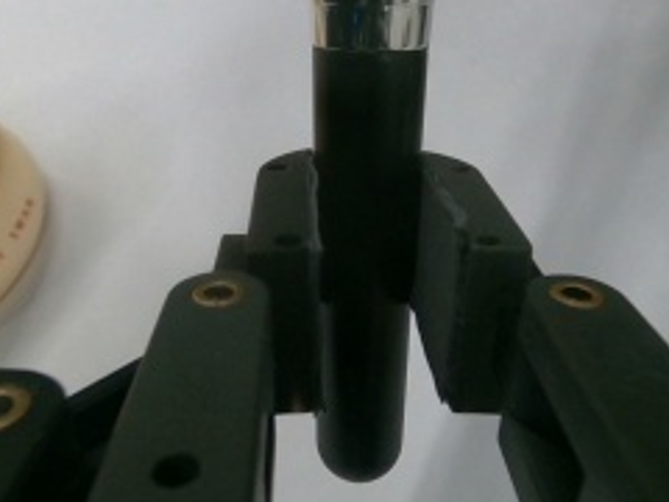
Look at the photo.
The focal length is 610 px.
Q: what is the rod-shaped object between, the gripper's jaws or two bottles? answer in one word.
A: jaws
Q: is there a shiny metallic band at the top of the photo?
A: yes, there's a shiny silver band at the top.
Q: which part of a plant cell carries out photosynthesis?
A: the chloroplast
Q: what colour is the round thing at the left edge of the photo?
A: cream
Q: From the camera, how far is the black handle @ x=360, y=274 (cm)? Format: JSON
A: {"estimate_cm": 10.8}
